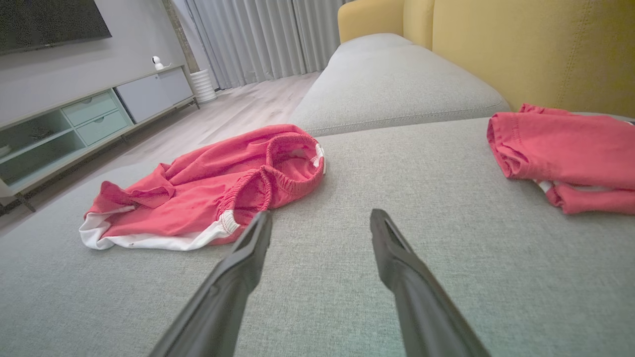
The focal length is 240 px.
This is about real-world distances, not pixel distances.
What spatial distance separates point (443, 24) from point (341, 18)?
5.368 ft

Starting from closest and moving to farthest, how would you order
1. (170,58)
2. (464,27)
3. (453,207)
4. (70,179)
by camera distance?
(453,207)
(464,27)
(70,179)
(170,58)

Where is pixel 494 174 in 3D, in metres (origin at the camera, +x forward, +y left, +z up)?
(0.244, -0.179, 0.024)

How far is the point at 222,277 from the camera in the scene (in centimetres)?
7.3

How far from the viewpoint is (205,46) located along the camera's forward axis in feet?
11.41

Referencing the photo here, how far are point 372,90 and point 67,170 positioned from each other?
240.9 centimetres

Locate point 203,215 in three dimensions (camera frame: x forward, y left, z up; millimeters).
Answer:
(240, 113, -17)

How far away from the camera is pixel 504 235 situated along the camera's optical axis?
185 mm

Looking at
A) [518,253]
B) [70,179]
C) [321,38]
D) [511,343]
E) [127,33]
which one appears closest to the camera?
[511,343]

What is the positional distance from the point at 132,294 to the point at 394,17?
282.3cm

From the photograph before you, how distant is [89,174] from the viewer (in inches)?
68.84

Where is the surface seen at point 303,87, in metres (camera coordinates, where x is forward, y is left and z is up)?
(2.668, 0.154, 1.214)

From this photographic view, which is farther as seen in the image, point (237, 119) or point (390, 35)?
point (237, 119)

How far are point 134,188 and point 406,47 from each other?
53.70 inches

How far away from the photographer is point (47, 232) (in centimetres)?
35.0

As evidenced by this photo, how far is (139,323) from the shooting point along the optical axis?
0.19m

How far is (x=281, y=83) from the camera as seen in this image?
323.8cm

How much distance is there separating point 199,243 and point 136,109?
2510 millimetres

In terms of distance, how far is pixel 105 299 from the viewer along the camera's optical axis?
21.8 cm

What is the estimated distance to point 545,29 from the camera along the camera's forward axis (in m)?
0.43

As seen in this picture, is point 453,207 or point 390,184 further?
point 390,184

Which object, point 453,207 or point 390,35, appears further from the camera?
point 390,35

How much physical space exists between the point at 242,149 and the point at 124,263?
18.2 cm
